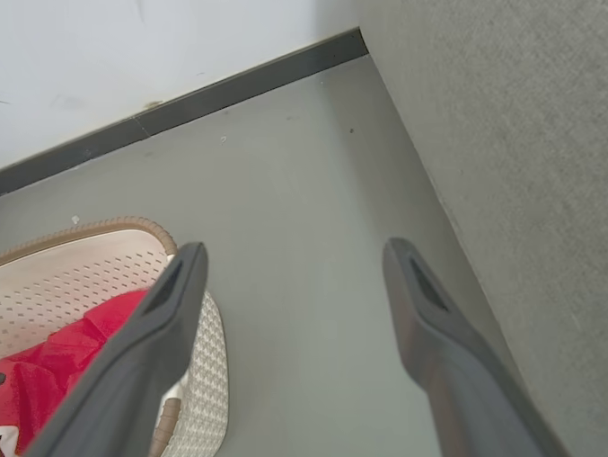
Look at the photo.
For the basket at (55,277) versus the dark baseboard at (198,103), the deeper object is the dark baseboard.
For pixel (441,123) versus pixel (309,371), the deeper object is pixel (309,371).
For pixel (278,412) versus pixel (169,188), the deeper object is pixel (169,188).
